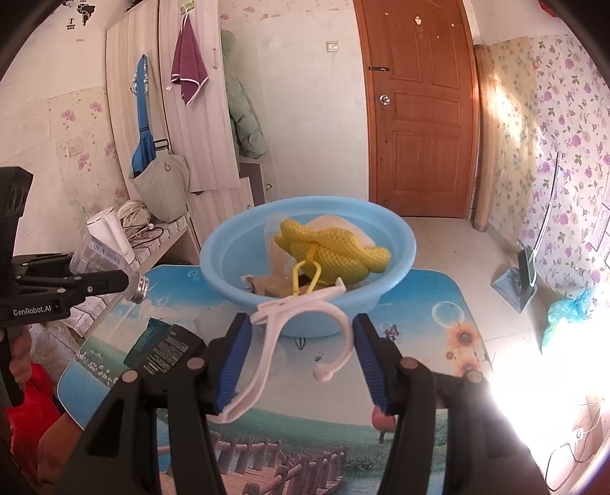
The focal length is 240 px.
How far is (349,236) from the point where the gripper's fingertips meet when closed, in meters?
0.077

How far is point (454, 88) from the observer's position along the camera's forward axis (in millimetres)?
1056

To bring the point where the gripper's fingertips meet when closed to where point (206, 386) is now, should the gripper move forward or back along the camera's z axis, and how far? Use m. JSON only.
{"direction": "back", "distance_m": 0.062}

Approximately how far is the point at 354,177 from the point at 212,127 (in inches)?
42.52

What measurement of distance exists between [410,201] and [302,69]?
1.247m

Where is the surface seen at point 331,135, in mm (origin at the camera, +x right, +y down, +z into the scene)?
(198, -833, 1444)

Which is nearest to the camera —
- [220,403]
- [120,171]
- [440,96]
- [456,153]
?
[220,403]

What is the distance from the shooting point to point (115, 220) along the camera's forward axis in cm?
58.5

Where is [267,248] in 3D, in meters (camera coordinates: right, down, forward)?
(-0.051, -0.013, 0.335)

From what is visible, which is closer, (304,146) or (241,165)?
(241,165)

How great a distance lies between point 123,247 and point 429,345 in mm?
876

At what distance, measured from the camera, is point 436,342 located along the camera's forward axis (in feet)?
0.744

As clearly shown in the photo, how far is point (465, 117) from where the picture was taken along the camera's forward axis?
1.162 m

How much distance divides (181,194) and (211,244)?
87.3 cm

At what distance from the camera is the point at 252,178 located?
55.32 inches

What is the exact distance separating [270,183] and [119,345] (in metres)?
1.592

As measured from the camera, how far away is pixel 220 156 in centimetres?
89.1

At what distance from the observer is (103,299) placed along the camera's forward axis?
0.554 meters

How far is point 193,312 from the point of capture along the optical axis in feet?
1.020

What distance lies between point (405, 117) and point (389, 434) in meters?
1.700

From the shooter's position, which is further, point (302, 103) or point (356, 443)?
point (302, 103)

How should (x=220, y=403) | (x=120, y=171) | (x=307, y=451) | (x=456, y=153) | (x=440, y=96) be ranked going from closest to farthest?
(x=220, y=403) < (x=307, y=451) < (x=120, y=171) < (x=440, y=96) < (x=456, y=153)

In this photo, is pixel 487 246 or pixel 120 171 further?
pixel 487 246

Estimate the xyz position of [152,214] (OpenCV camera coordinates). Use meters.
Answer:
(-0.739, -0.208, 0.971)

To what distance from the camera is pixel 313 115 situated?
1.375m

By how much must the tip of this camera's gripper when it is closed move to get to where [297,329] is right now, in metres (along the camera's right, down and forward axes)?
(-0.006, 0.038, 0.103)

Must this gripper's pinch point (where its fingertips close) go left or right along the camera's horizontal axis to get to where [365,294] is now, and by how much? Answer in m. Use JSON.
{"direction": "right", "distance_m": 0.049}
